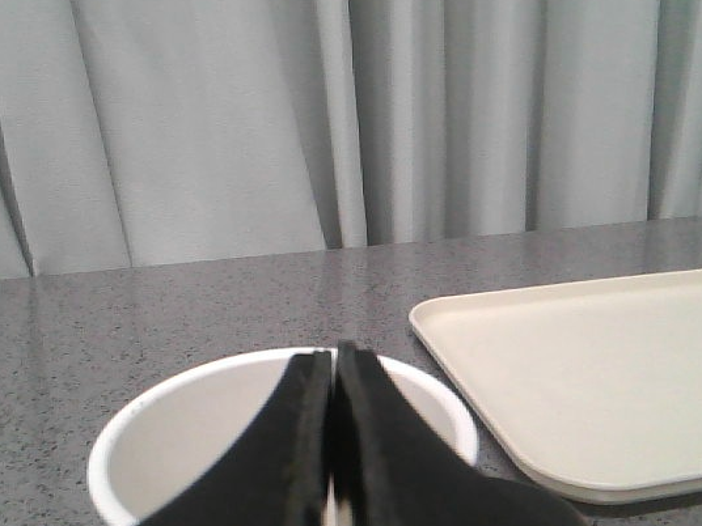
Which one is deeper in the image, pixel (93, 11) or pixel (668, 73)?

pixel (668, 73)

Looking at this photo, what's the depth of pixel (233, 169)? No need to be exact. Say it as you would aloud.

twenty-four inches

What distance separates pixel (418, 102) from the camera? No need to be exact. Say it as you would aloud.

twenty-five inches

Need to know the nearer one: pixel (87, 283) or pixel (457, 119).

pixel (87, 283)

At what distance from the camera does pixel (643, 51) appear? No need to be exact. Say it as you would aloud.

twenty-six inches

